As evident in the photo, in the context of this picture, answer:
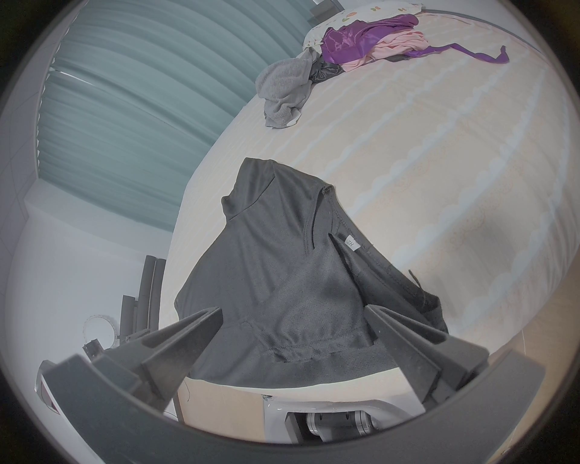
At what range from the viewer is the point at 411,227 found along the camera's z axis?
12.6cm

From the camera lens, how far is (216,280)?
31.6 cm

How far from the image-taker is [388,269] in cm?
12.6

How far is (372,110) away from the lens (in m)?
0.194

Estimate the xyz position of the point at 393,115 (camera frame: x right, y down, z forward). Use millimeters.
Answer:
(150, -168, 167)

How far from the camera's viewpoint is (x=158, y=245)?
1937mm

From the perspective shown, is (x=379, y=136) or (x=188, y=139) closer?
(x=379, y=136)

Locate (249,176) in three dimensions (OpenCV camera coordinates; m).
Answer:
(-0.088, -0.123, 0.329)

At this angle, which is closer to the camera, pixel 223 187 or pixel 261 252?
pixel 261 252

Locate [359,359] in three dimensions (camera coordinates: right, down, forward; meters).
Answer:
(0.063, 0.115, 0.109)

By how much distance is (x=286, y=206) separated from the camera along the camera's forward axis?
0.237 metres

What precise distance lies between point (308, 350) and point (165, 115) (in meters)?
1.895

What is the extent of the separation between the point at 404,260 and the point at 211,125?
5.810 ft

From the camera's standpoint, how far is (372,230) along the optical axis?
0.153m

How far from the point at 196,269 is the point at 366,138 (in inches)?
19.80

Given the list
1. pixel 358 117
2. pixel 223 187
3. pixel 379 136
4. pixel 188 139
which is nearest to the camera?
pixel 379 136

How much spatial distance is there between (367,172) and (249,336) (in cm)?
27.6

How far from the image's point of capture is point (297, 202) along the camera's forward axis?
22.9 centimetres

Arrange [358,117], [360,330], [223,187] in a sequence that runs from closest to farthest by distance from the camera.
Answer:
[360,330] < [358,117] < [223,187]

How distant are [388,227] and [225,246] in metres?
0.310

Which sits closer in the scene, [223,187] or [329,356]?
[329,356]

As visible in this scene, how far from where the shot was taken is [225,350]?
22.2 cm

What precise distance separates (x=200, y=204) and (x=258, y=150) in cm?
39.4
